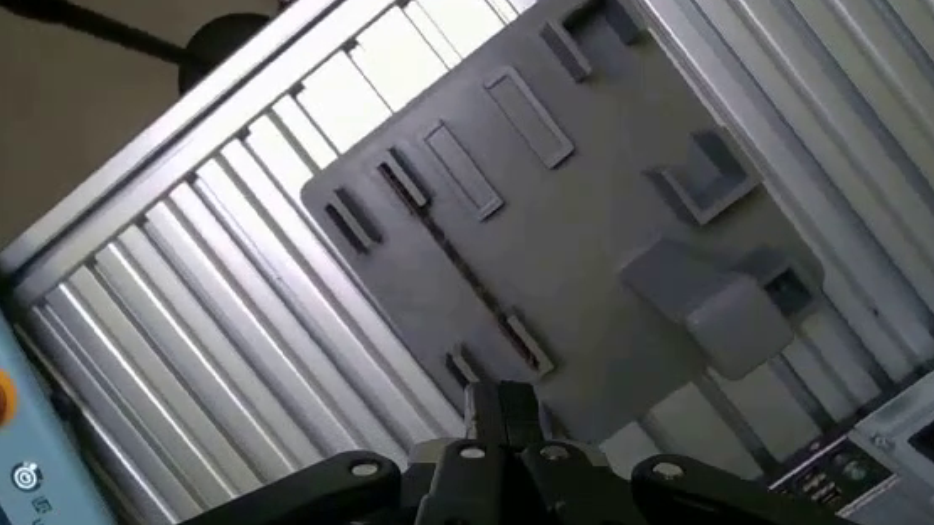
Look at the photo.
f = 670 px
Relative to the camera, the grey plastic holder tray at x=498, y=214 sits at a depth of 365 millimeters.
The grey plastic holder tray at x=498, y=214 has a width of 201 millimeters.
